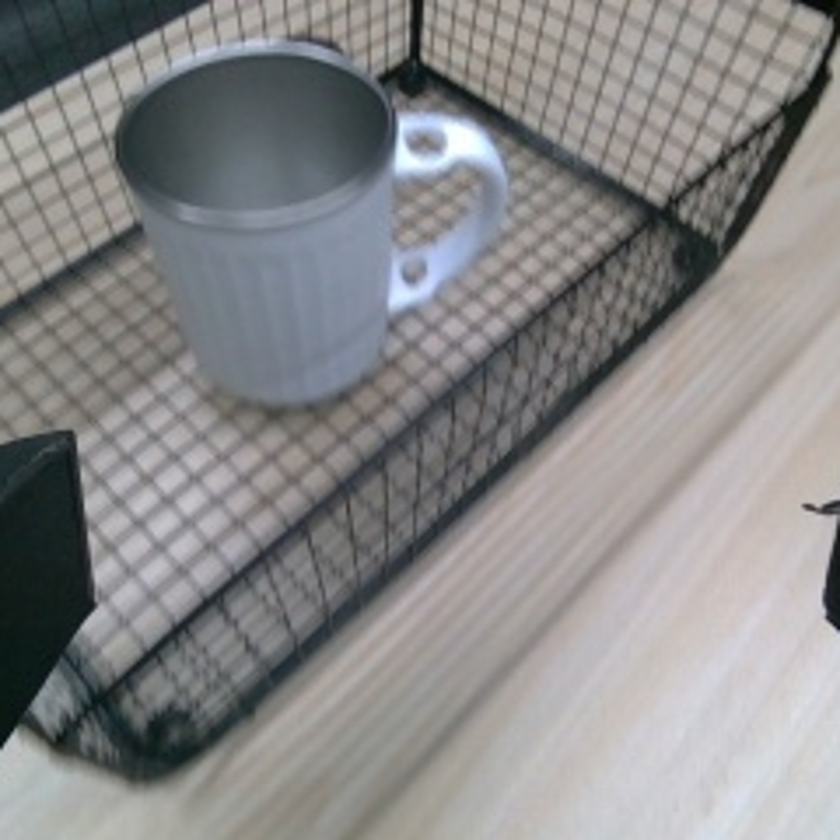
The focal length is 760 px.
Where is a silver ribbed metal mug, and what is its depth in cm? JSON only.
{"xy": [281, 225], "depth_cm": 22.2}
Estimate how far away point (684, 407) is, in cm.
31.3
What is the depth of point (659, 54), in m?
0.439
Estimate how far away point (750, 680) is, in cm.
25.6
